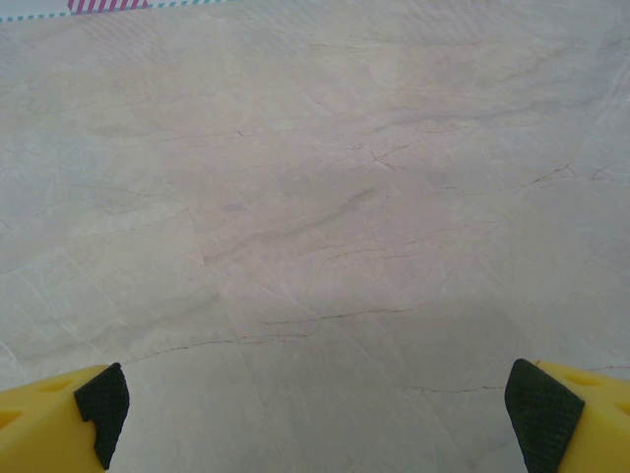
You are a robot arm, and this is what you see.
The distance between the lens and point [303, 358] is 6.2 inches.
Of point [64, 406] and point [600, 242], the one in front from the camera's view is point [64, 406].
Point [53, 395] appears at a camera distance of 2.9 inches.
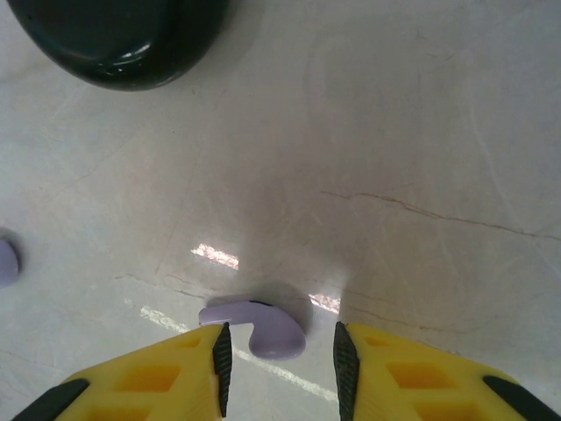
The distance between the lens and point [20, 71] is 3.8 inches.
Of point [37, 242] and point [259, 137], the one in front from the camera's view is point [259, 137].
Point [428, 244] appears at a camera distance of 3.2 inches.
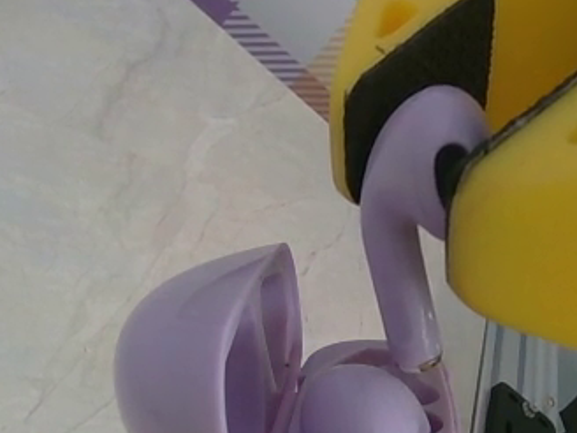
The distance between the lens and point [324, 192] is 22.4 inches.
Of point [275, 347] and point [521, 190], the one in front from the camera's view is point [521, 190].
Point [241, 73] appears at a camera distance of 23.6 inches.
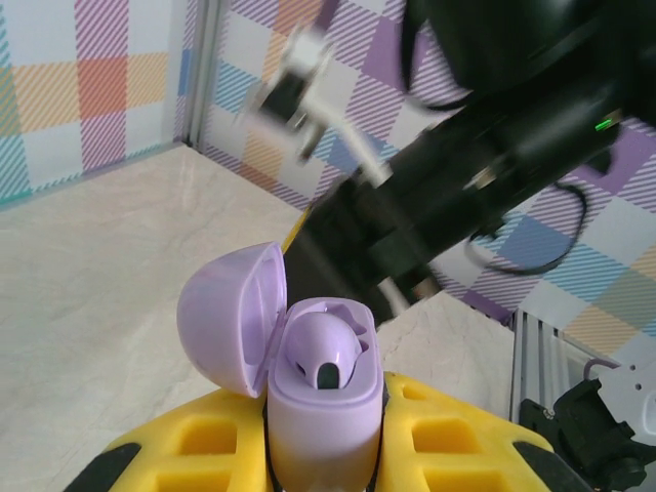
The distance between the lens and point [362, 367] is 2.7 inches.
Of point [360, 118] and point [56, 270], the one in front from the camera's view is point [56, 270].
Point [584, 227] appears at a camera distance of 24.9 inches.
